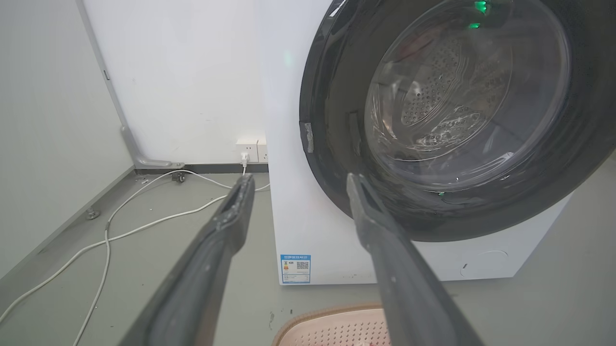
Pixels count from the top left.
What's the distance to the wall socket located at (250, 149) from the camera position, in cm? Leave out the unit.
107.0
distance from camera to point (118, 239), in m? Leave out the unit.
0.782
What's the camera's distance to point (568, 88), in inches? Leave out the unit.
12.8
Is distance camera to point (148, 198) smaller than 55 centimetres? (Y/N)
N
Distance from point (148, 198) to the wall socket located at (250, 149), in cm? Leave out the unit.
46.8
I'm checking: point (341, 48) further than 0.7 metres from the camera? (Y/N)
N
